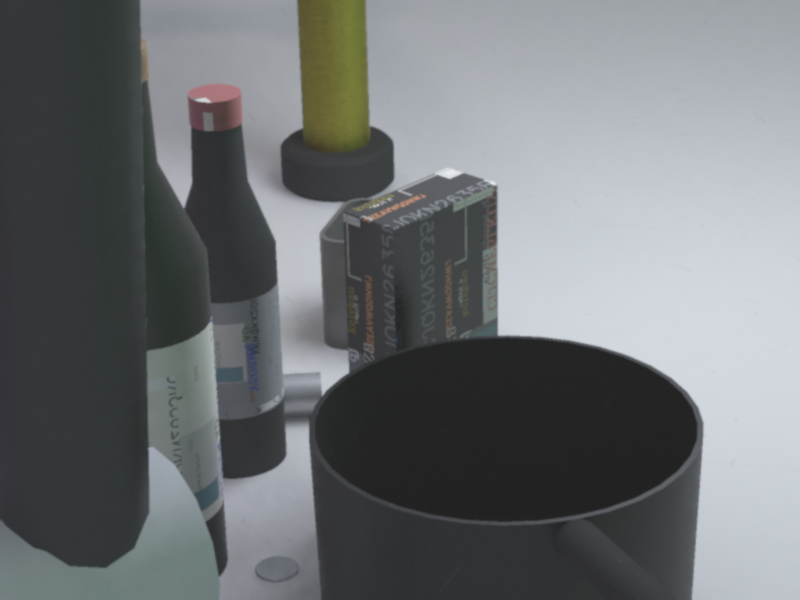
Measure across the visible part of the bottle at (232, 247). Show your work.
True size: about 23.6 cm
Endpoints: (209, 84), (265, 472)
Apparent size = sqrt((265 - 209)^2 + (472 - 84)^2) = 392 px
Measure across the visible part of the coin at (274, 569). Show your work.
True size: about 2.4 cm
Endpoints: (255, 569), (298, 569)
Apparent size = 298 - 255 = 43 px
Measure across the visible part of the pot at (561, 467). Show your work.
True size: about 19.2 cm
Endpoints: (311, 467), (700, 467)
Apparent size = 700 - 311 = 389 px
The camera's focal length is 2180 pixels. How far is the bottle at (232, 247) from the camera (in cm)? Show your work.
Distance = focal length * true size / apparent size = 2180 * 23.6 / 392 = 131.2 cm
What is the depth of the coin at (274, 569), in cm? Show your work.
Distance = focal length * true size / apparent size = 2180 * 2.4 / 43 = 121.7 cm
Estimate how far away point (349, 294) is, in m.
1.20
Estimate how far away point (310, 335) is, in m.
1.46
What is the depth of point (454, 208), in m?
1.19
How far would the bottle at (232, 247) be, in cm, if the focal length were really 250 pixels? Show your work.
Distance = focal length * true size / apparent size = 250 * 23.6 / 392 = 15.1 cm
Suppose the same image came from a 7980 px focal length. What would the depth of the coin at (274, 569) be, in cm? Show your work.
Distance = focal length * true size / apparent size = 7980 * 2.4 / 43 = 445.4 cm
